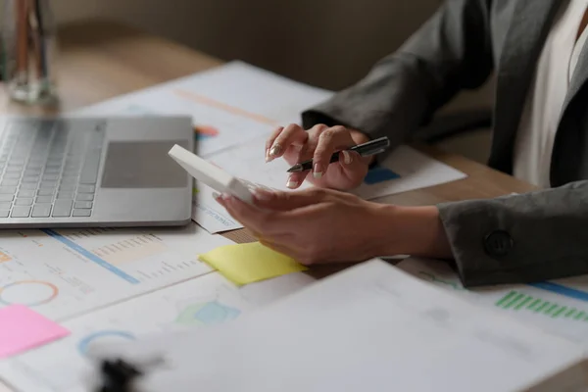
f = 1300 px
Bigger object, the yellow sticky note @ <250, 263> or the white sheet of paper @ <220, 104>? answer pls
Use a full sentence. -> Comparing the real dimensions of the yellow sticky note @ <250, 263> and the white sheet of paper @ <220, 104>, the bigger is the white sheet of paper.
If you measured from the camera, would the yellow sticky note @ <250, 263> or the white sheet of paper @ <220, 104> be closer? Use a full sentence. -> Of the two, the yellow sticky note @ <250, 263> and the white sheet of paper @ <220, 104>, the one nearest the camera is the yellow sticky note.
